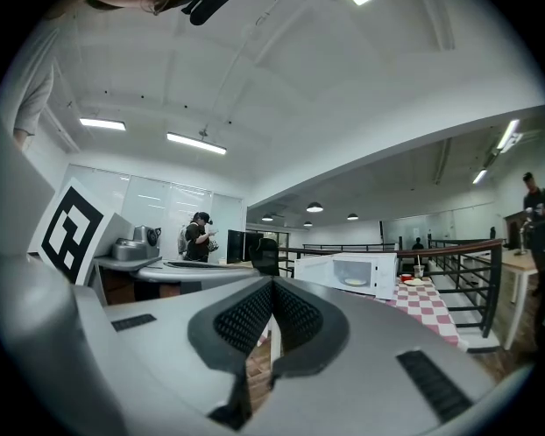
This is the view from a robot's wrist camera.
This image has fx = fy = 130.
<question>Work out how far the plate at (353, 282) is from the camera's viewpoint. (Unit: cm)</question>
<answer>82 centimetres</answer>
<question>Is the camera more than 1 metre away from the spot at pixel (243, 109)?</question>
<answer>yes</answer>
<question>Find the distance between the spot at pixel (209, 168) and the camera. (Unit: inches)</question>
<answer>135 inches</answer>
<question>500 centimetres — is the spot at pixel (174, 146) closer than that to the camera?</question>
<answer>yes</answer>
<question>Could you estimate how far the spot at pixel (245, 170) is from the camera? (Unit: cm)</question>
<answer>403 centimetres</answer>
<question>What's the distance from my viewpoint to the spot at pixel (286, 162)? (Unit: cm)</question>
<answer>277 centimetres</answer>
